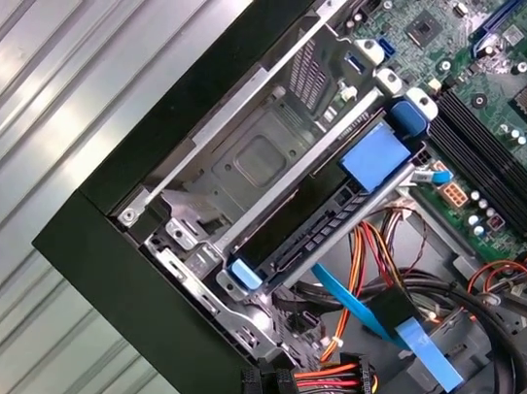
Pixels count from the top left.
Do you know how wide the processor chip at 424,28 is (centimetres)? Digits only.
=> 2.3
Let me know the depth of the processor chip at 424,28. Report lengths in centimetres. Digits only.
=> 30.0
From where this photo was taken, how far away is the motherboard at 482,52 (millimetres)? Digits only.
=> 294
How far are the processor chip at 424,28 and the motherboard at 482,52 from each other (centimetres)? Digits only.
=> 4.8
